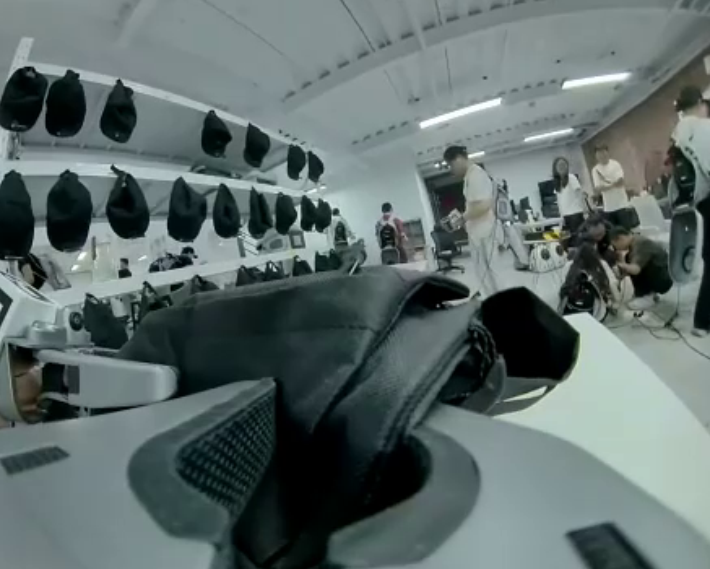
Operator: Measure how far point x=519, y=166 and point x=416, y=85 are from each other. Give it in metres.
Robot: 3.29
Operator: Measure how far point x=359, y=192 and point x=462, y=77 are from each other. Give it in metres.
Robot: 2.91
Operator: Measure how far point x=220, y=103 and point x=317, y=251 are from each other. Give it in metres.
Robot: 2.20
